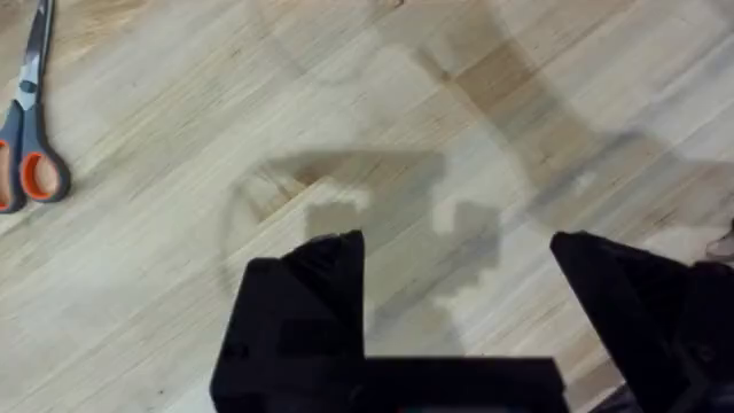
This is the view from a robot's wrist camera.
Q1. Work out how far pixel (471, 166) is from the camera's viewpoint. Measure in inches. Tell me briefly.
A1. Somewhere near 16.5 inches.

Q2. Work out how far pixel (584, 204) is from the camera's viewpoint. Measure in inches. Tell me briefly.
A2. Somewhere near 16.8 inches.

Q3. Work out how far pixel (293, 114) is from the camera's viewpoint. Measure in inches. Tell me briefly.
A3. Somewhere near 16.1 inches.

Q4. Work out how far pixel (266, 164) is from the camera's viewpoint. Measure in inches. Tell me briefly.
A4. Somewhere near 16.1 inches.

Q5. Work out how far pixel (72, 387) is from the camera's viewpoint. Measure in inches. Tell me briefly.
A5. Somewhere near 15.9 inches.

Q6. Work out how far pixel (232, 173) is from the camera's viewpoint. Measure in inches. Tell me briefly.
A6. Somewhere near 16.0 inches.

